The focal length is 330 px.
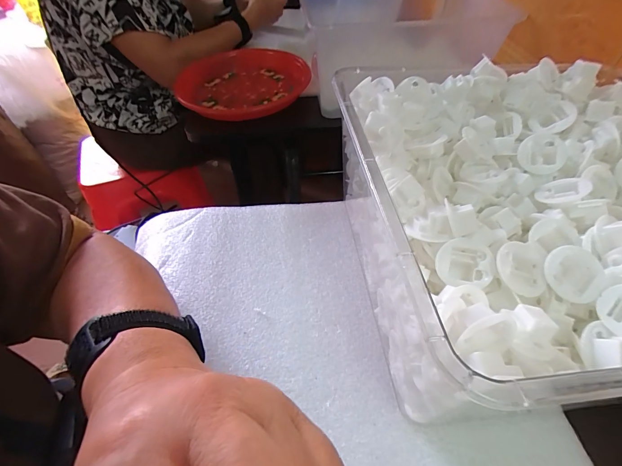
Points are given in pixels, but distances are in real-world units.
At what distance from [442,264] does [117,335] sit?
7.65 inches

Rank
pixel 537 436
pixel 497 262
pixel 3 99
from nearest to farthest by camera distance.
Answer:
pixel 497 262
pixel 537 436
pixel 3 99

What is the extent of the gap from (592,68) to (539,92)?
0.068 meters

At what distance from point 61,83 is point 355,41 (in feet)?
3.921

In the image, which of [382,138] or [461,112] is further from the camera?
[461,112]

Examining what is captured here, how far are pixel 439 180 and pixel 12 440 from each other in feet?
1.161

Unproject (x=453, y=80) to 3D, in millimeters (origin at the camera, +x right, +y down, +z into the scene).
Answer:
(134, -144, 313)

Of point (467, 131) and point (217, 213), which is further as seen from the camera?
point (217, 213)

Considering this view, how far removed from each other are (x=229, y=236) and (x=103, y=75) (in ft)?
1.937

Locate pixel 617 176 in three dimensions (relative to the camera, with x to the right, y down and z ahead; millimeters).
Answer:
(229, -42, 248)

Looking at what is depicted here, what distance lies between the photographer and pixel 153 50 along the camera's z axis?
0.622 meters

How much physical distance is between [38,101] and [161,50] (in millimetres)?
993

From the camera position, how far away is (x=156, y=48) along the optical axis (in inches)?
24.63

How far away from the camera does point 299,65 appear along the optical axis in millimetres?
611

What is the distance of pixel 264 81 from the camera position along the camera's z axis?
24.92 inches

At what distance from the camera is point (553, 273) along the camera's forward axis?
7.72 inches

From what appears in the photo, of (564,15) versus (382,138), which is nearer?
(382,138)

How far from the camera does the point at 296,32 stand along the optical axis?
80.1cm

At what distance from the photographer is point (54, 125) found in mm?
1282

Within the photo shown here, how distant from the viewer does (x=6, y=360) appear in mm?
223

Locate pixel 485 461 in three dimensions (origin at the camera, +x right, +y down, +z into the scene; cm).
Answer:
(12.0, 15.7, 22.8)

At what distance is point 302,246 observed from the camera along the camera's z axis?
35.5 centimetres

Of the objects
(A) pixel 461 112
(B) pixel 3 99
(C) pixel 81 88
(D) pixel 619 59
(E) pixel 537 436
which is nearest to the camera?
(E) pixel 537 436
